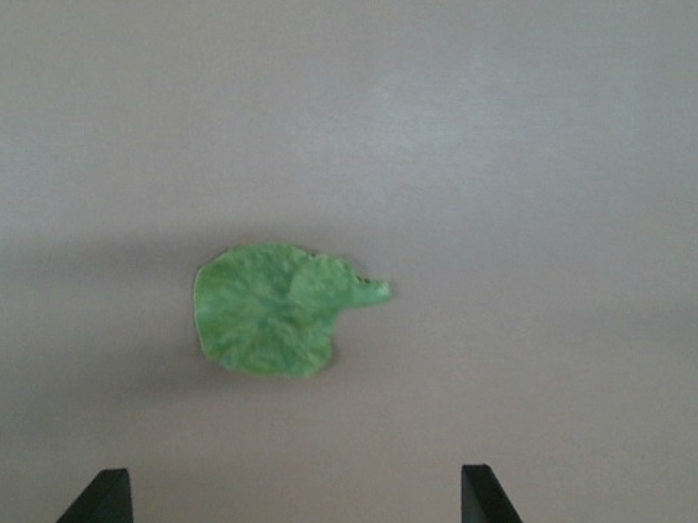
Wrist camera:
Operator: How far back from the lens is the lettuce seen at (271,312), in centimetres? Format: JSON
Robot: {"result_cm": 42.4}
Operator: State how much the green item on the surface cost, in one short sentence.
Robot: I can't tell its price from the photo.
Operator: The spot seen at (564,110) to the lettuce seen at (271,312), how far, in centimetres? Format: JSON
Robot: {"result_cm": 26.1}
Operator: From where this photo was taken, how far away is the spot seen at (564,110), in centimetres? Format: JSON
Robot: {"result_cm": 41.0}
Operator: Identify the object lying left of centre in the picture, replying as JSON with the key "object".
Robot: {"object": "green lettuce leaf"}
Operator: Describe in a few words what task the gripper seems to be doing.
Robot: Probably picking up the leafy green item
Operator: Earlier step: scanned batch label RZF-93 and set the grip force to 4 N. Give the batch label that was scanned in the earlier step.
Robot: RZF-93
